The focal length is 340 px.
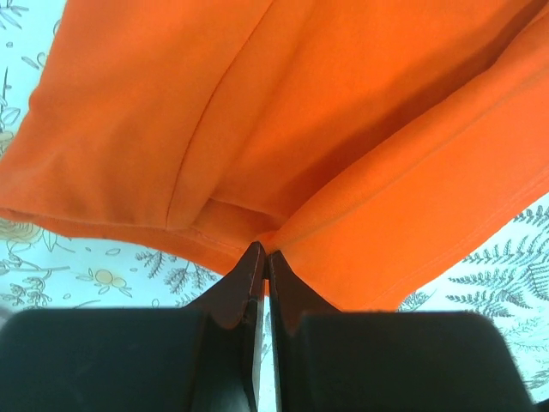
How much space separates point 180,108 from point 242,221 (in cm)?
6.8

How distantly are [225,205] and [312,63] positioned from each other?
82mm

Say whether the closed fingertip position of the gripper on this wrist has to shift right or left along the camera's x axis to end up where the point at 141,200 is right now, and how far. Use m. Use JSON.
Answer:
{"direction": "left", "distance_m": 0.059}

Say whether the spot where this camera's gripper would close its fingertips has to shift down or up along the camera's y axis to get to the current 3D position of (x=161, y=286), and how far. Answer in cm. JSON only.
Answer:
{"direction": "down", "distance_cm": 3.3}

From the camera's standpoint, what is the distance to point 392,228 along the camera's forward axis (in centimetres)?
17.8

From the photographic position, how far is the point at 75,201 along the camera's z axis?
0.153 meters

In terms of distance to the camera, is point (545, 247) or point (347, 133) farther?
point (545, 247)

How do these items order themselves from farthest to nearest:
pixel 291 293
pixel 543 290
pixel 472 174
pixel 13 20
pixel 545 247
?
1. pixel 543 290
2. pixel 545 247
3. pixel 472 174
4. pixel 13 20
5. pixel 291 293

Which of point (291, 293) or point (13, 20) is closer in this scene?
point (291, 293)

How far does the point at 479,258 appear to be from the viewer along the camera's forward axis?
213mm

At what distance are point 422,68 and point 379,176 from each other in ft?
0.164

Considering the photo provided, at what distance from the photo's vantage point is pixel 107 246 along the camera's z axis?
0.203 metres

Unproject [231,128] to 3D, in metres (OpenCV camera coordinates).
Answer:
(-0.016, -0.035, 0.147)

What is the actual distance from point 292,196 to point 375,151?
0.048 metres

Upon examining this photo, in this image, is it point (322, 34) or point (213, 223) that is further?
point (213, 223)

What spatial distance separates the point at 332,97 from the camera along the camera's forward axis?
0.497ft

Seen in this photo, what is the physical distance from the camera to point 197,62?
0.137 meters

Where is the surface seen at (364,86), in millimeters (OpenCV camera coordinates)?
(43, -55, 149)

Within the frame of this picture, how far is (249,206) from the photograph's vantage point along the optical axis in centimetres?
17.8

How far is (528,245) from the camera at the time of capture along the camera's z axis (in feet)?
0.680

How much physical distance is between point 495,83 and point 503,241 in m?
0.107

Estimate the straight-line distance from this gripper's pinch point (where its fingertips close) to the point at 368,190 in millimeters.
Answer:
55

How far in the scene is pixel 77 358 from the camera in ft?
0.100

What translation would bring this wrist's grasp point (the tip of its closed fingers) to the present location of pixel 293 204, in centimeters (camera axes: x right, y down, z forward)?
(1.5, -2.0, 2.9)

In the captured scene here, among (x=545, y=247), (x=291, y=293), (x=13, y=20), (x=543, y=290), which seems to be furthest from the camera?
(x=543, y=290)

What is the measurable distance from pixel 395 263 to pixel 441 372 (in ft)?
0.558

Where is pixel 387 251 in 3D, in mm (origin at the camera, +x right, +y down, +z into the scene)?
(66, 23, 184)
